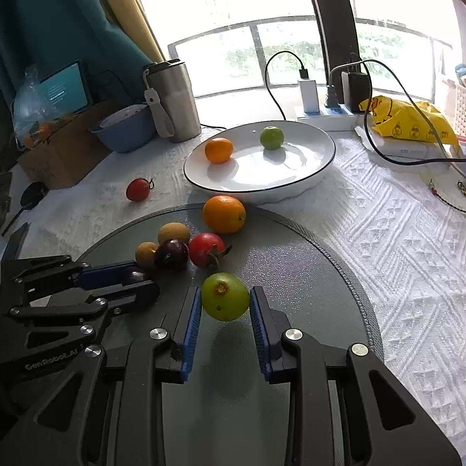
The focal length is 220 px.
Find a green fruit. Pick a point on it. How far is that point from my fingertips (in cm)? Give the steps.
Where the fingertips would meet: pixel (225, 295), depth: about 12.9 cm
Green fruit: pixel (225, 296), depth: about 11.3 cm
Forward = object depth - fingertip depth = 11.3 - 12.9 = -1.6 cm
Right of the fingertips: about 0.0 cm
Down from the fingertips: about -0.4 cm
Straight-line distance = sqrt(forward^2 + right^2 + down^2) = sqrt((-1.6)^2 + 0.0^2 + (-0.4)^2) = 1.6 cm
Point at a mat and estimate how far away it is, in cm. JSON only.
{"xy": [299, 272], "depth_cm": 15.1}
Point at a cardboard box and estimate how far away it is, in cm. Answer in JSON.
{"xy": [59, 158], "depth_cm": 35.1}
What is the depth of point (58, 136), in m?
0.334
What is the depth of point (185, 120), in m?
0.369
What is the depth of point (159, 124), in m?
0.354
